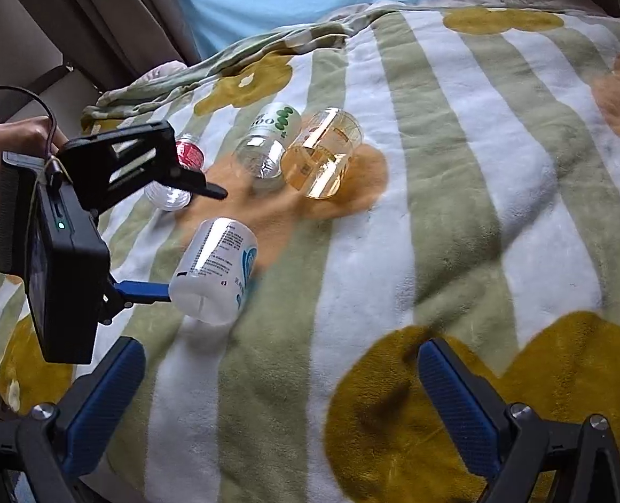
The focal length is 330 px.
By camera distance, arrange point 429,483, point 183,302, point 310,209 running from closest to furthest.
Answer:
point 429,483
point 183,302
point 310,209

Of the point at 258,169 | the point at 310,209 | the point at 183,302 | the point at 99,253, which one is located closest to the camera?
the point at 99,253

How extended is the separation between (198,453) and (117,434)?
0.090m

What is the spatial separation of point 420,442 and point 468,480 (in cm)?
4.1

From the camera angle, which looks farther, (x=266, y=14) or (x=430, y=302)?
(x=266, y=14)

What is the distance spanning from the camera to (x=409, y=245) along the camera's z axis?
9.44 inches

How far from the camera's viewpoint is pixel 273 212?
1.088ft

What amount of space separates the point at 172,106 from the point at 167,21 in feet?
1.713

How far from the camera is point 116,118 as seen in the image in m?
0.813

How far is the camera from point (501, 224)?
22.2 cm

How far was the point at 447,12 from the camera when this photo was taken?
0.481 m

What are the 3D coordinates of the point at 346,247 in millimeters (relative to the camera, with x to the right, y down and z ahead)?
(30, -3, 265)

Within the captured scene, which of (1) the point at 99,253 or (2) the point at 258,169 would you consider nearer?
(1) the point at 99,253

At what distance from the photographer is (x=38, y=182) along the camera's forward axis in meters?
0.142

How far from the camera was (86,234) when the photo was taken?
130mm

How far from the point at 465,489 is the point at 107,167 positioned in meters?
0.296

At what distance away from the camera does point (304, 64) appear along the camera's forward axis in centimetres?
58.3

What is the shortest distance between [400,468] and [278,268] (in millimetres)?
185

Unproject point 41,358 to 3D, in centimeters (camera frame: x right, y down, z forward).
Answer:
(-34.4, 14.3, 30.2)

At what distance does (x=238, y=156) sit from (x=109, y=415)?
1.110 feet

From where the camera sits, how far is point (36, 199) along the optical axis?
5.43 inches

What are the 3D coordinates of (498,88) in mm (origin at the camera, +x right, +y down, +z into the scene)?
(250, -207, 336)

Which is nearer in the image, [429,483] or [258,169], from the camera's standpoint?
[429,483]
